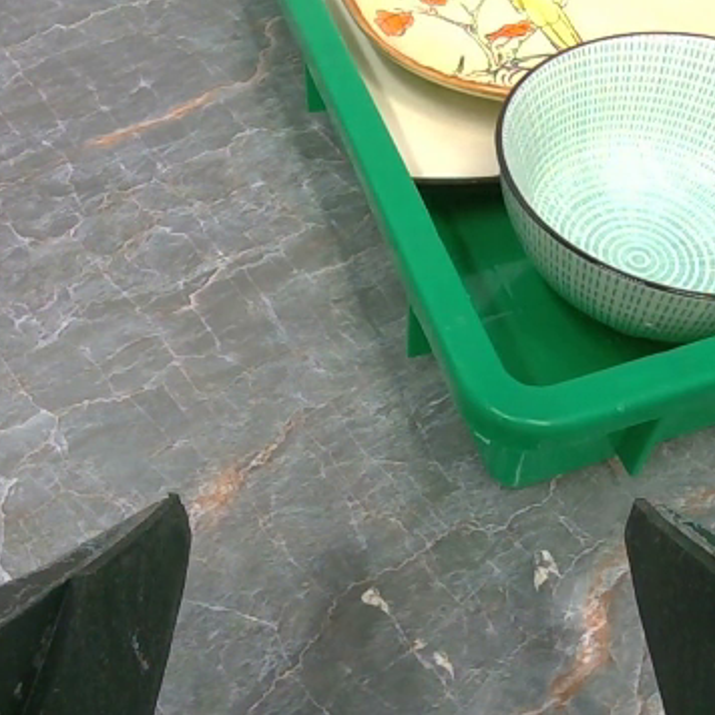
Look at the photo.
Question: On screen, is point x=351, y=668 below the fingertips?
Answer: Yes.

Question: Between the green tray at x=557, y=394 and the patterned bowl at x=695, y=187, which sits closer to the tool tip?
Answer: The answer is the green tray.

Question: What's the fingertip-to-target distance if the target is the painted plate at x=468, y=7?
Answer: About 25.8cm straight-line.

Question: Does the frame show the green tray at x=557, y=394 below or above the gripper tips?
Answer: The green tray at x=557, y=394 appears above the gripper tips in the frame.

